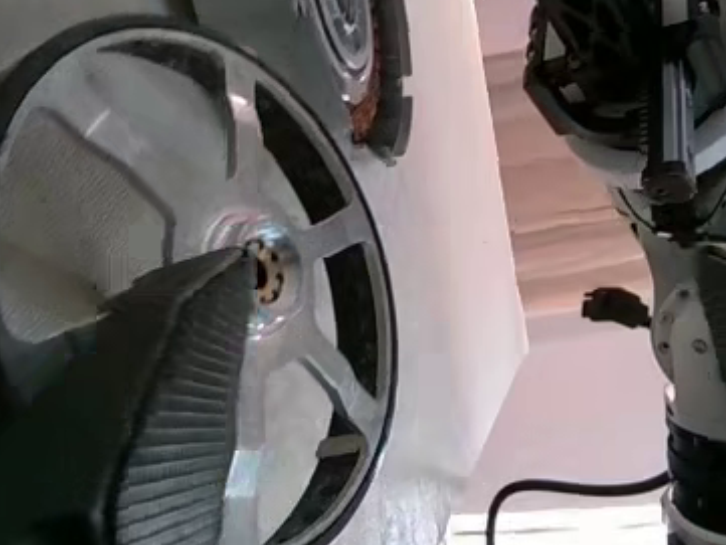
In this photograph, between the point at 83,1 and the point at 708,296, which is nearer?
the point at 708,296

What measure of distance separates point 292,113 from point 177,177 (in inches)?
1.26

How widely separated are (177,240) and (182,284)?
36 mm

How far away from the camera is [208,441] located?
0.084 meters

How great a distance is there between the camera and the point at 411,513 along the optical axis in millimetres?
317

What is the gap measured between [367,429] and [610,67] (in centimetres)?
13.3

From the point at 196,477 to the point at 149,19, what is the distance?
0.072 meters

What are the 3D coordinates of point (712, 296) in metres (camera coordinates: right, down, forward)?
(0.044, 0.003, 0.099)

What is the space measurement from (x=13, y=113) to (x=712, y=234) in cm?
24.8

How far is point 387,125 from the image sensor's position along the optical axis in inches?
8.65

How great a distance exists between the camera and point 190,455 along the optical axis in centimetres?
7.9

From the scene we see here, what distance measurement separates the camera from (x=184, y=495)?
0.076m

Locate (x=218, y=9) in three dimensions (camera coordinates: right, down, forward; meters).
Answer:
(-0.030, -0.055, 0.161)

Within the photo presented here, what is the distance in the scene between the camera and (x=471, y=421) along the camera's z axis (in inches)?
17.43

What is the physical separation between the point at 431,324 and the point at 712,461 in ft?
0.446

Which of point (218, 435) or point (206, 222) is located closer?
point (218, 435)

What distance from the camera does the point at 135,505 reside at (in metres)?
0.065

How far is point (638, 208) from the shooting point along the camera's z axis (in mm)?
277

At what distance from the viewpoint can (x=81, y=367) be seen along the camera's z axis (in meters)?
0.075

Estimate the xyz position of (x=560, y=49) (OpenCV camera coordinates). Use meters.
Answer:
(0.061, -0.068, 0.236)
